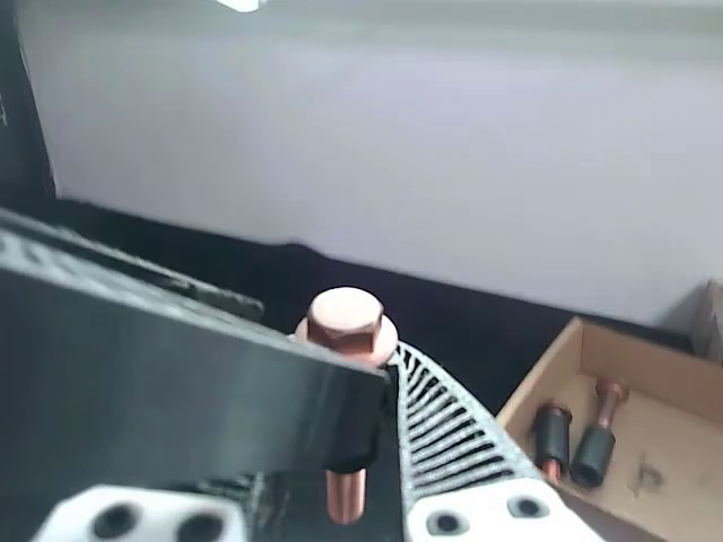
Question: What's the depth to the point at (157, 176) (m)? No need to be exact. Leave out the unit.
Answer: 0.66

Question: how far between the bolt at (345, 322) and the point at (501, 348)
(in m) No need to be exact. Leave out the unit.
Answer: 0.34

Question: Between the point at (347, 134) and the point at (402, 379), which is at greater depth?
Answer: point at (347, 134)

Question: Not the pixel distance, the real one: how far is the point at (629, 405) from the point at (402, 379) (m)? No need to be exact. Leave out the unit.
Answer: 0.31

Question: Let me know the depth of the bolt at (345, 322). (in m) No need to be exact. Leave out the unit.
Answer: 0.12

